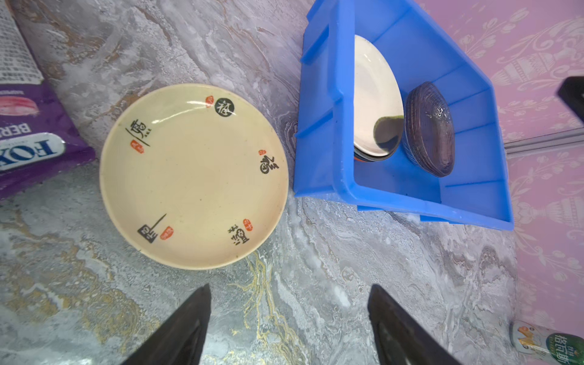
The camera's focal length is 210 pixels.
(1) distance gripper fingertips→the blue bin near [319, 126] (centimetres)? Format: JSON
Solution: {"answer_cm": 14.4}
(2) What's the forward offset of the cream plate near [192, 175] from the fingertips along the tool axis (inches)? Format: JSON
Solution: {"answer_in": 4.2}
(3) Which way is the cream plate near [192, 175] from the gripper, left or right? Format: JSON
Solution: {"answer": "left"}
